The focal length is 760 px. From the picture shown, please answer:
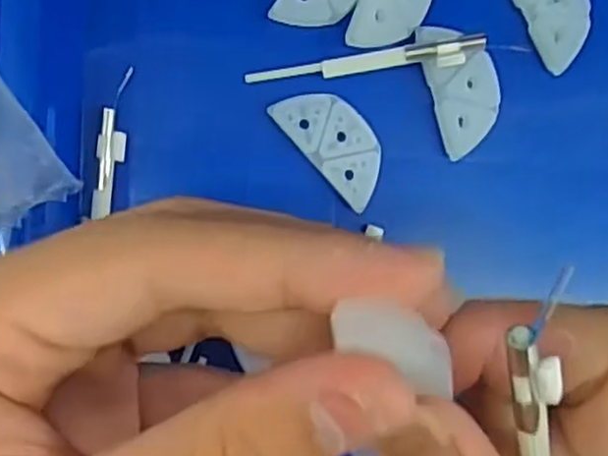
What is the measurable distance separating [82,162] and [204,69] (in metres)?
0.044

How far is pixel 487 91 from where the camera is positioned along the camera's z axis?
23.1 centimetres

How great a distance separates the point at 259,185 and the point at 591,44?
112mm

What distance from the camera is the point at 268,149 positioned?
0.228 metres

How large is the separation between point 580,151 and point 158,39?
13.6 centimetres

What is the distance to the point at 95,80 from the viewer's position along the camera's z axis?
0.214 meters

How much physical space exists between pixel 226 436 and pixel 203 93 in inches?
5.11

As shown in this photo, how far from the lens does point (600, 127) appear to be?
24.5 cm

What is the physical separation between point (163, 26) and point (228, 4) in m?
0.020

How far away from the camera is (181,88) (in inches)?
8.81

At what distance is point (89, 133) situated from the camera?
0.216 meters

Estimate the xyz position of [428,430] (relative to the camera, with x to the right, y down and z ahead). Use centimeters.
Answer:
(2.1, 3.4, 12.7)

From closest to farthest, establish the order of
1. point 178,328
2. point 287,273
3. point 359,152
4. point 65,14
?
point 287,273, point 178,328, point 65,14, point 359,152

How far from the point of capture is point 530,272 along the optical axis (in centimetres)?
24.4

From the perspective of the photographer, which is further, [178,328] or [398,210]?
[398,210]

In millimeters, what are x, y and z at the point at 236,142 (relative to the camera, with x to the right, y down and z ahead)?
(-20, -26, 228)

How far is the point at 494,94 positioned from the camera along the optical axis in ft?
0.760

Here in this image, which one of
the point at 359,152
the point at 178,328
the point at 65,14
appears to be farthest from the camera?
the point at 359,152

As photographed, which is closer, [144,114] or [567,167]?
[144,114]

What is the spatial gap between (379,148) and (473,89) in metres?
0.034

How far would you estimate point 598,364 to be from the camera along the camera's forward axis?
0.447 feet

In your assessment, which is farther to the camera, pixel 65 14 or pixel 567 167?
pixel 567 167

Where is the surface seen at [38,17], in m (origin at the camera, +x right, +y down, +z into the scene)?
(-0.069, -0.055, 0.199)
